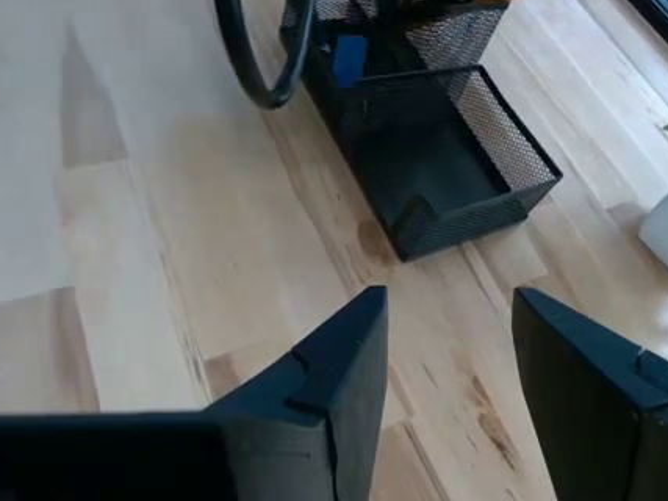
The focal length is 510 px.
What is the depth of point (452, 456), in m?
0.257
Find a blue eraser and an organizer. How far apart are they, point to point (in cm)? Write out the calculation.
Blue eraser: pixel (349, 54), depth ≈ 35.9 cm
Organizer: pixel (454, 169), depth ≈ 36.7 cm
Gap across the image ≈ 11.1 cm
Depth gap = 36.7 - 35.9 = 0.8 cm
Straight-line distance = sqrt(gap across the image^2 + depth gap^2) = sqrt(11.1^2 + 0.8^2) = 11.1 cm
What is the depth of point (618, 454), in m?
0.064
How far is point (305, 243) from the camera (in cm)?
29.5
